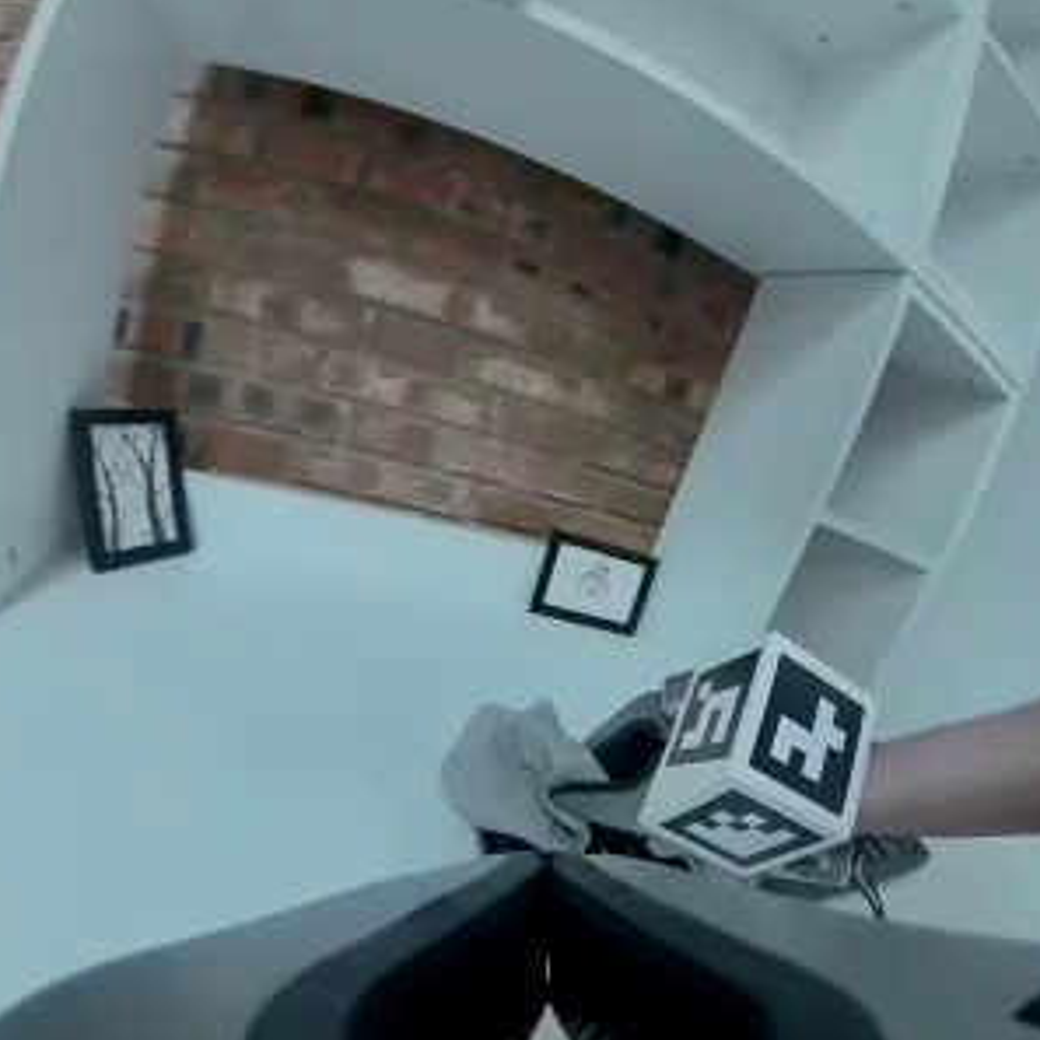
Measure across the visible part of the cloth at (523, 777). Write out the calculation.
True span ~ 8.7 cm
Endpoints: (506, 830), (548, 704)
Span in the image = sqrt((548 - 506)**2 + (830 - 704)**2) = 133 px
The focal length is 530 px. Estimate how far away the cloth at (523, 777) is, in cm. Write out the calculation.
Depth = focal length * true span / span in the image = 530 * 8.7 / 133 = 34.7 cm
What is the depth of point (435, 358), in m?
0.611
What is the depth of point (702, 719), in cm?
22.6
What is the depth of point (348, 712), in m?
0.390
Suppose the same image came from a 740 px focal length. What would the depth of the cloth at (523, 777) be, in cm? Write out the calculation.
Depth = focal length * true span / span in the image = 740 * 8.7 / 133 = 48.4 cm
